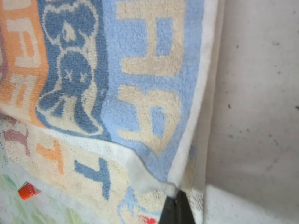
What translation, sideways and vertical only, points the jaws at the striped towel @ (x=96, y=45)? Answer in cm. Reply in plain English.
The alignment correction needed for the striped towel @ (x=96, y=45) in the tool frame is 4 centimetres to the left and 7 centimetres up.
Along the gripper's forward direction, how far do the fingertips have left to the striped towel @ (x=96, y=45)? Answer in cm. Reply in plain English.
Along the tool axis, the striped towel @ (x=96, y=45) sits beyond the tool tip by 4 centimetres.
